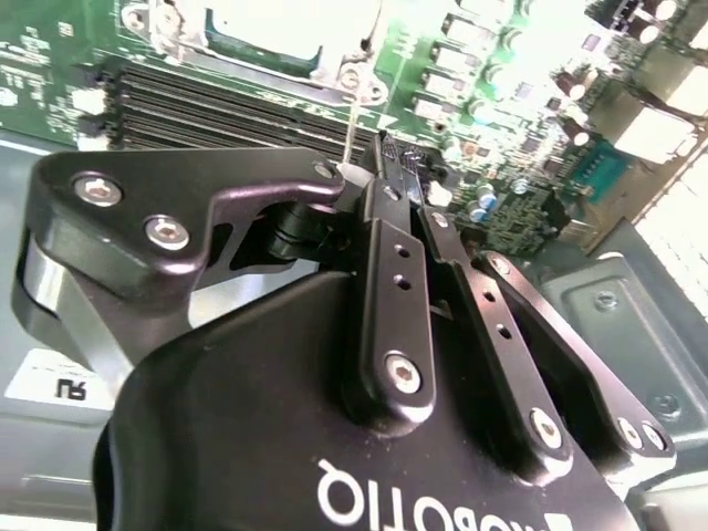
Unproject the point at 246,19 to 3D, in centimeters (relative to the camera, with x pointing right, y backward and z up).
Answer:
(-3.7, -15.4, 8.6)

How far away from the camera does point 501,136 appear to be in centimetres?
19.4

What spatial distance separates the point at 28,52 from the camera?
0.168 metres

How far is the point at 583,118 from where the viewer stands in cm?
18.8

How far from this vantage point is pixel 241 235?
0.339ft

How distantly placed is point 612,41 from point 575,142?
0.127 ft

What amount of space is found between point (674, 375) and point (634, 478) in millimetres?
72

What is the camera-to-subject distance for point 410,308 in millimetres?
86

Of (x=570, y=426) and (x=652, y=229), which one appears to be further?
(x=652, y=229)

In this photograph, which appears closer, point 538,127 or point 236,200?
point 236,200

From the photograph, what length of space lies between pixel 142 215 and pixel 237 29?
0.364 ft

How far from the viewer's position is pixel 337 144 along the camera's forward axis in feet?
0.639

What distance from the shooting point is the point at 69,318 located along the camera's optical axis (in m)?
0.075

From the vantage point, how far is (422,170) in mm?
195

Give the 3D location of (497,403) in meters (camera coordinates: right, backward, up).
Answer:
(0.026, -0.078, -0.025)

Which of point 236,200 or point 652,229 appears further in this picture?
point 652,229

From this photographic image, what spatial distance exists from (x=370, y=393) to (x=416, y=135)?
15.1cm
